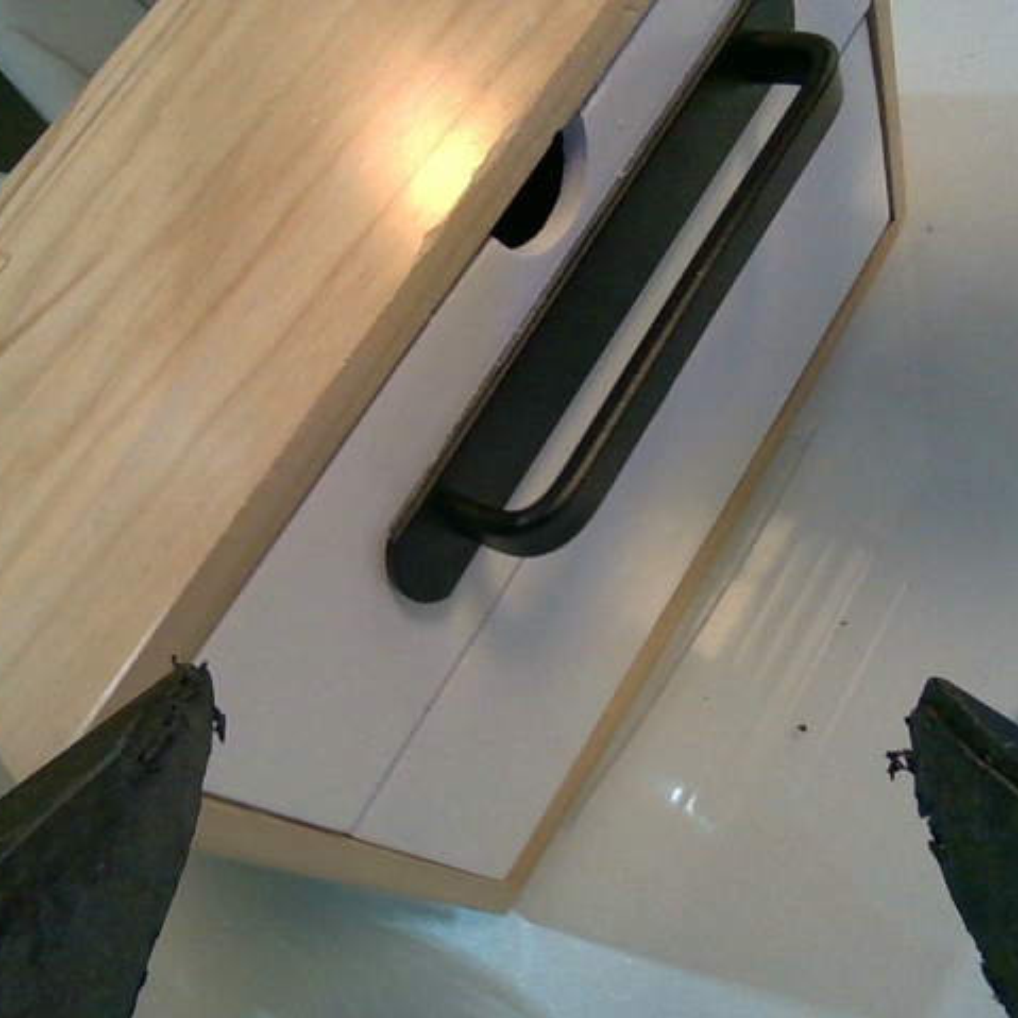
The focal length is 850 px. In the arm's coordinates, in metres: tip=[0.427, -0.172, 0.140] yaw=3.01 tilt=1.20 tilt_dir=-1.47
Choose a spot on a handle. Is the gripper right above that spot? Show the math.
Handle: pixel (457, 515)
Where the gripper would land: (859, 962)
Gap right in the picture ≈ -0.046 m
Gap up in the picture ≈ 0.077 m
Picture right, in the arm's axes = (cos(yaw), sin(yaw)) = (cos(3.01), sin(3.01)) = (-0.991, 0.131)
Picture up, in the arm's axes = (-sin(yaw), cos(yaw)) = (-0.131, -0.991)
Move = gap right · picture right + gap up · picture up = -0.046 · (-0.991, 0.131) + 0.077 · (-0.131, -0.991) = (0.035, -0.082) m
Target = tip + move = (0.427, -0.172) + (0.035, -0.082) = (0.462, -0.254) m
Distance to move = √(0.035² + (-0.082)²) = 0.089 m
Lined up (within 0.02 m)? 0.089 ≥ 0.02, so no
